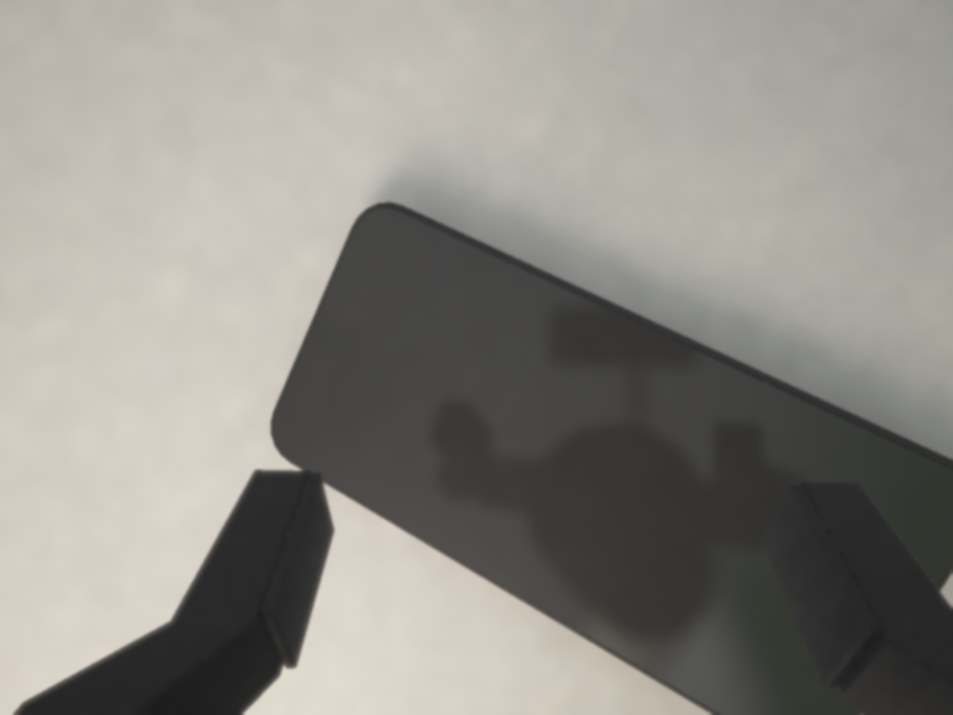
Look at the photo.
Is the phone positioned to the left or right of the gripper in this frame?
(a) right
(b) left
a
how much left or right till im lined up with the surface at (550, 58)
0.003 meters right.
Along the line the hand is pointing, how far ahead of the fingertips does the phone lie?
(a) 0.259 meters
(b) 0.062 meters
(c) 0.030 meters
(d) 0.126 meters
c
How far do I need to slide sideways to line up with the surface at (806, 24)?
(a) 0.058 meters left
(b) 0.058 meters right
b
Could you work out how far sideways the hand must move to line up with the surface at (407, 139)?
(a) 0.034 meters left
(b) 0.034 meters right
a
